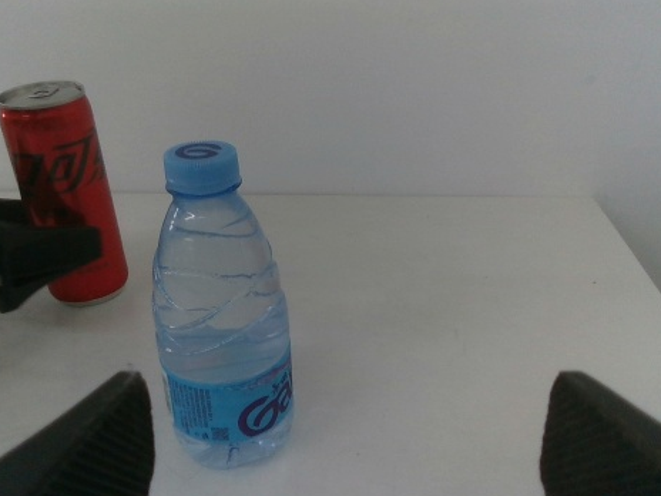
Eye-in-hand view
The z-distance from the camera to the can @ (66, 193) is 423 millimeters.
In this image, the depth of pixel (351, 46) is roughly 579 millimeters.
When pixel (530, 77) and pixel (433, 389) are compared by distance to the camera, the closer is pixel (433, 389).
